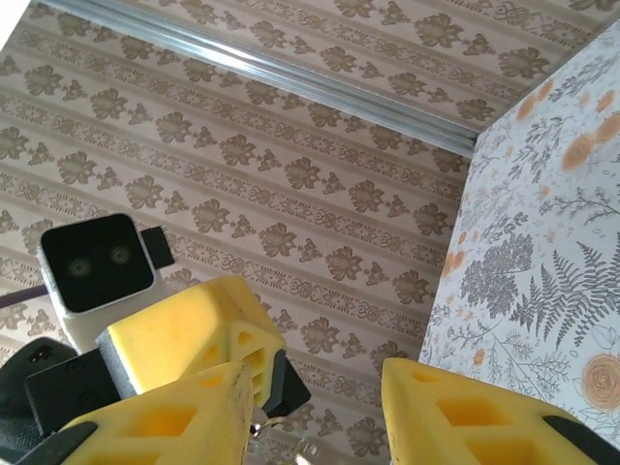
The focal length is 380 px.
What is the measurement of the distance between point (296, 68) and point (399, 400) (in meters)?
0.771

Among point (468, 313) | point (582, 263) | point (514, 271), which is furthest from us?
point (468, 313)

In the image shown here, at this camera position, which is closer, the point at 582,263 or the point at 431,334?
the point at 582,263

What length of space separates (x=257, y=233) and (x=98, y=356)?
57.1 centimetres

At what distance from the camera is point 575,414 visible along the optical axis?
0.951 ft

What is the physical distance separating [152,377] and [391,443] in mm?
69

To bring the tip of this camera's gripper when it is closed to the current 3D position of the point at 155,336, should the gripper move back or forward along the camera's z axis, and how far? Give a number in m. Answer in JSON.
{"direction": "forward", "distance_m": 0.020}

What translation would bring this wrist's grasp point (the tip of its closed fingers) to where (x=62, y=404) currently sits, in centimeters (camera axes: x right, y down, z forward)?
(-9.8, 3.1, 5.1)

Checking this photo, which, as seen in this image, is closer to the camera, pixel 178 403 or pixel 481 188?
pixel 178 403

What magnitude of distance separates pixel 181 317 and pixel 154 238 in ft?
0.334

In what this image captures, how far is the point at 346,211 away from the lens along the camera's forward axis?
74.7 centimetres

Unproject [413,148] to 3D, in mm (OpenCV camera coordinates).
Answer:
(207, -172, 781)

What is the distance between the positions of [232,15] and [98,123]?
13.32 inches

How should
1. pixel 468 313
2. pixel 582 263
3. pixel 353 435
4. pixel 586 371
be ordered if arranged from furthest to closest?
pixel 353 435
pixel 468 313
pixel 582 263
pixel 586 371

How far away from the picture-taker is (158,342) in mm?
112

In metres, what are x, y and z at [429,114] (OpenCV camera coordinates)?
(0.234, -0.236, 0.757)

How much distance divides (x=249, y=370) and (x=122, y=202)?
0.725 m

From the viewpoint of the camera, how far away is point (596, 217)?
34.0 centimetres

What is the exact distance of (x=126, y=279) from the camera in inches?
7.12

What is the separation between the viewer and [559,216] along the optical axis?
39.1 centimetres

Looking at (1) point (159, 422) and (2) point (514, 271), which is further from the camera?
(2) point (514, 271)

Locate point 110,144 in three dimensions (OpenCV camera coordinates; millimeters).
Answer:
(-396, -172, 737)

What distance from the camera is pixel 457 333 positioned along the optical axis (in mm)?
518

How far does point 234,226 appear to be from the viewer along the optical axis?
28.61 inches

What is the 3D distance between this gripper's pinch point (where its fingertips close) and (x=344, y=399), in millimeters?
650

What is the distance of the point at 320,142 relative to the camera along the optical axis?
2.521 ft

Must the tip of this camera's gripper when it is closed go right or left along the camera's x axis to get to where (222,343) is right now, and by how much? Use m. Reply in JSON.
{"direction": "left", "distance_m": 0.028}
